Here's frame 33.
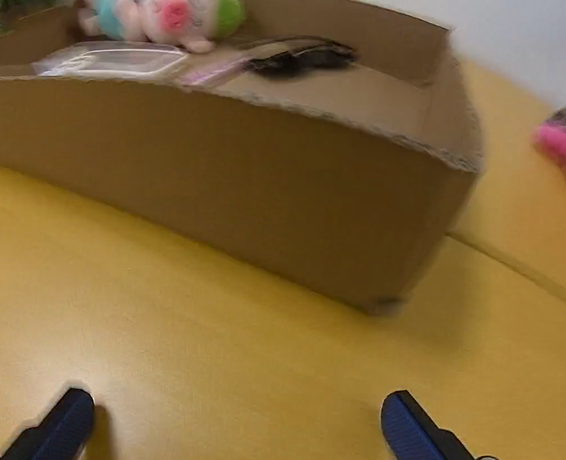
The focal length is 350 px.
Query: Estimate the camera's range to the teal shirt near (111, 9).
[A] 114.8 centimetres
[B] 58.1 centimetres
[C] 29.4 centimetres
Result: [C]
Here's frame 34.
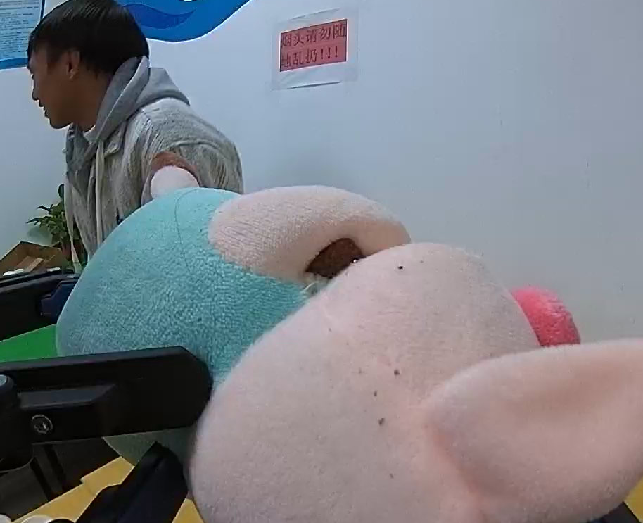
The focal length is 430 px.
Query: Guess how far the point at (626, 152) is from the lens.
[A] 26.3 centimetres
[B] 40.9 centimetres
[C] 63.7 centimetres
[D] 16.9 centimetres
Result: [C]
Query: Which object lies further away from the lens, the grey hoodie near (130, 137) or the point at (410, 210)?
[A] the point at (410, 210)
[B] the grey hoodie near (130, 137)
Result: [A]
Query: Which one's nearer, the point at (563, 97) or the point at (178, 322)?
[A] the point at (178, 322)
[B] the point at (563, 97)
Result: [A]
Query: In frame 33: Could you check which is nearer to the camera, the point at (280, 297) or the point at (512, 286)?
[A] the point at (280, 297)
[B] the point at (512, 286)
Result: [A]
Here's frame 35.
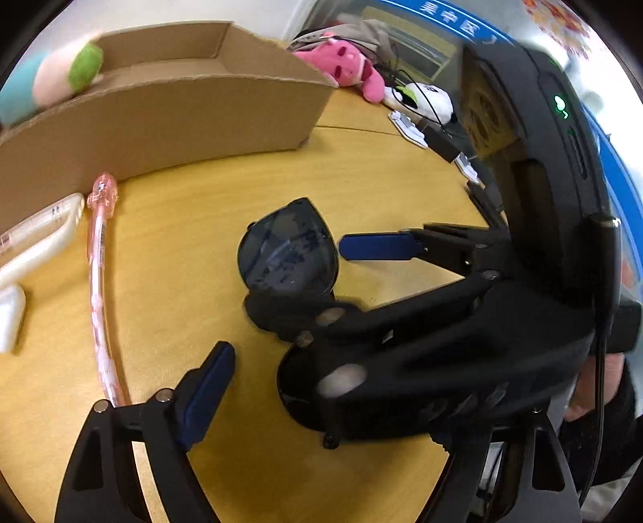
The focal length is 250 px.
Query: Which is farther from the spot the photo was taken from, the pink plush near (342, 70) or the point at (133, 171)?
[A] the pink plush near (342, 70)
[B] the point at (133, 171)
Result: [A]
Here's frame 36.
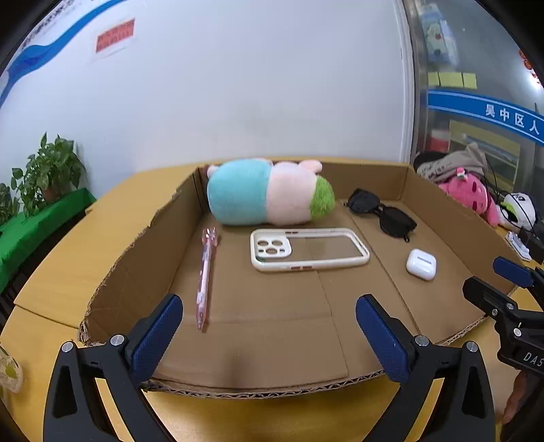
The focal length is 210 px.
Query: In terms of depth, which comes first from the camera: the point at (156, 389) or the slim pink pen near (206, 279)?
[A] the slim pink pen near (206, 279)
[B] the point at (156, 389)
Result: [B]
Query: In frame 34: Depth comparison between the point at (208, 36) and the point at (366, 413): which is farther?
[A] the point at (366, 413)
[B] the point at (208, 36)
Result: [B]
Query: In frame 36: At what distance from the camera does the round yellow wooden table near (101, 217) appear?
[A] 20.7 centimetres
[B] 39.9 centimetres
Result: [B]
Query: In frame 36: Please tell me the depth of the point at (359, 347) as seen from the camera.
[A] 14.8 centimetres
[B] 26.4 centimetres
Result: [A]
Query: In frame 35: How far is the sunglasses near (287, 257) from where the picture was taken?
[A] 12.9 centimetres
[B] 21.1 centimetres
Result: [A]
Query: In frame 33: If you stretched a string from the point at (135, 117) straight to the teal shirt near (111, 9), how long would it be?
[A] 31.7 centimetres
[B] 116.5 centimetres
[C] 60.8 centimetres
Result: [A]
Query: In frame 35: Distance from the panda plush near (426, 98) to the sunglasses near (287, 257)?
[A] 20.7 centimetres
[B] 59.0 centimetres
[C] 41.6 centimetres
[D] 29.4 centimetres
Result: [B]
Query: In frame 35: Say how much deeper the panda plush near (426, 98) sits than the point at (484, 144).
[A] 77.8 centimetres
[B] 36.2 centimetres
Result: [B]
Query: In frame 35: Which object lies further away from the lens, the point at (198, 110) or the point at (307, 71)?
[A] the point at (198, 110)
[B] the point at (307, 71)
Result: [B]
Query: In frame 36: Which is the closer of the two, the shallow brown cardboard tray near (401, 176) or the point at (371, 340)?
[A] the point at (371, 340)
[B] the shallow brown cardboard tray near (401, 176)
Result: [A]
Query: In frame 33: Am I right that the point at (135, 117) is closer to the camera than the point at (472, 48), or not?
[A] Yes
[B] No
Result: [A]
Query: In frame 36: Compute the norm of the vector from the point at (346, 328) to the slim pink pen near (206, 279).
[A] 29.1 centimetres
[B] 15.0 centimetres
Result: [B]
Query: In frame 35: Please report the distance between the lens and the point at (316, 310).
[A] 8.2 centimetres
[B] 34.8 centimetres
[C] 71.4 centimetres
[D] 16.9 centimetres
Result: [A]
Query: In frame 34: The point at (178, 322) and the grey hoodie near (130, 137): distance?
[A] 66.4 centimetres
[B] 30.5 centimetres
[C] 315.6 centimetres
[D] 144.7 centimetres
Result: [A]
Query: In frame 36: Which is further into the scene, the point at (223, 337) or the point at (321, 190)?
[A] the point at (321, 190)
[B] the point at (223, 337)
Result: [A]
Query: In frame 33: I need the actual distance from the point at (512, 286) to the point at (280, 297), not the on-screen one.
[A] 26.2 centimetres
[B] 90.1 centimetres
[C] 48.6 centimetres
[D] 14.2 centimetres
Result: [D]
